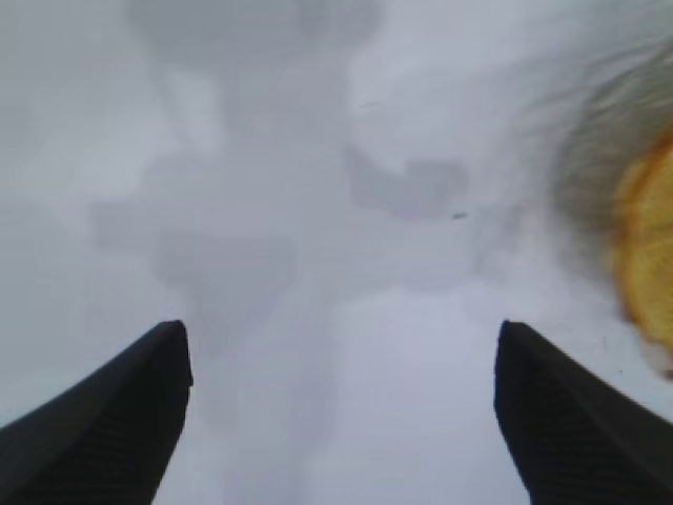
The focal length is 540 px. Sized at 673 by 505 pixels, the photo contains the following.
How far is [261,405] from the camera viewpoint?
255mm

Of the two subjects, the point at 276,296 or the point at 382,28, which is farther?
the point at 276,296

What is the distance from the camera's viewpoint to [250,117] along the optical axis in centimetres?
21.3

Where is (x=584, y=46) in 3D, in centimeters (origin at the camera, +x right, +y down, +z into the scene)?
(9.0, -7.2, 20.4)

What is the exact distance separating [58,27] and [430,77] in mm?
140

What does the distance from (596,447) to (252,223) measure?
0.169m

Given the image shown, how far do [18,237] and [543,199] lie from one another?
0.718 ft

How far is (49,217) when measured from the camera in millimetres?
228

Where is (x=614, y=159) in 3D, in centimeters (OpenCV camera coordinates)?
(10.7, -3.1, 21.6)

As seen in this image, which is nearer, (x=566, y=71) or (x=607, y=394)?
(x=607, y=394)

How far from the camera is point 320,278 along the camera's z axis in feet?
0.768

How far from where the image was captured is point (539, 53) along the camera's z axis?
205mm

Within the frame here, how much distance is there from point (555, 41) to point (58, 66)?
0.188 metres

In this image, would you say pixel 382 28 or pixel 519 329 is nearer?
pixel 519 329

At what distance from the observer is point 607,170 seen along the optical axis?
0.218 m

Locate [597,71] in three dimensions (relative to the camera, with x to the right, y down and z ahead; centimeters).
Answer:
(9.6, -6.3, 20.6)

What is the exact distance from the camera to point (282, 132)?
0.215 m

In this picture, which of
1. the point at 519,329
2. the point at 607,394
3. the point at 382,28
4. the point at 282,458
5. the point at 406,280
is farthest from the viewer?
the point at 282,458

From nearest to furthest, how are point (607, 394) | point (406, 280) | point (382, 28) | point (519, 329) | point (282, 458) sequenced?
point (607, 394)
point (519, 329)
point (382, 28)
point (406, 280)
point (282, 458)

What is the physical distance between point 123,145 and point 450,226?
0.136m

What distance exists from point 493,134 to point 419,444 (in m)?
0.148

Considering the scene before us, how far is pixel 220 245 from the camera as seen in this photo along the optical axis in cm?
23.0

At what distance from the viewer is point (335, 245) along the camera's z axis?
22.9 cm
